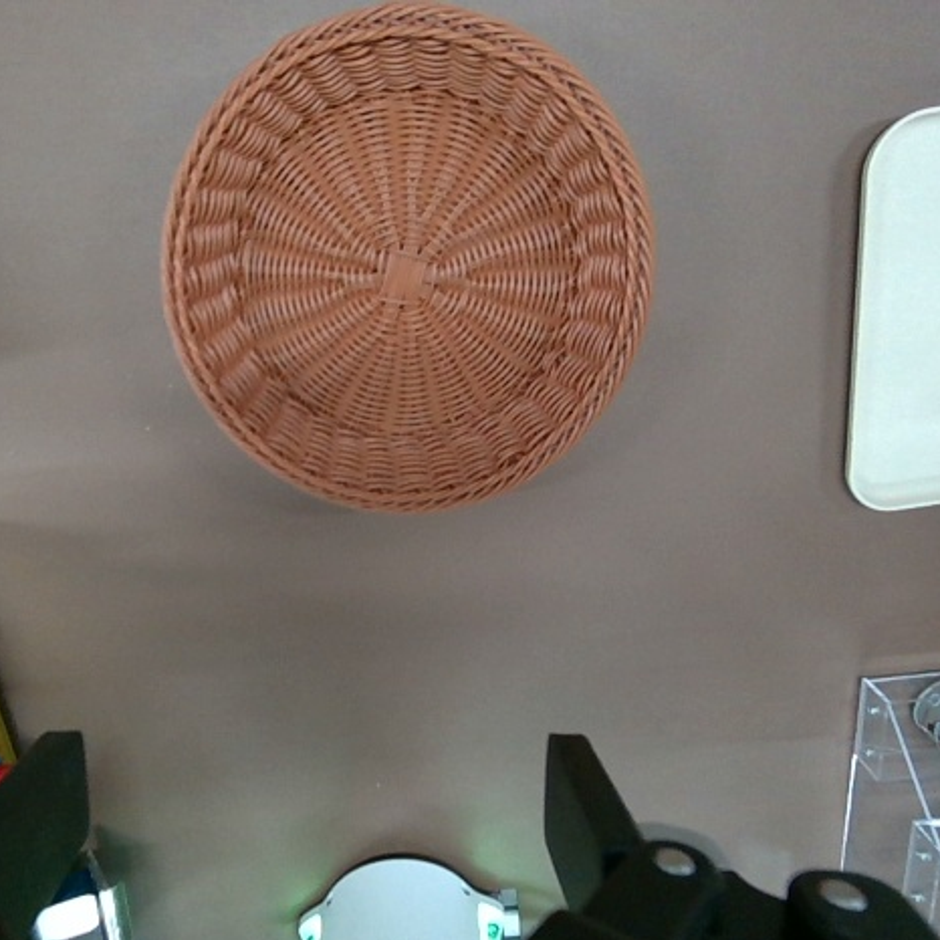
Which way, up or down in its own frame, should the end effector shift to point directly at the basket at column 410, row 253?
up
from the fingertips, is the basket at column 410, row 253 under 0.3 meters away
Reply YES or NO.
NO
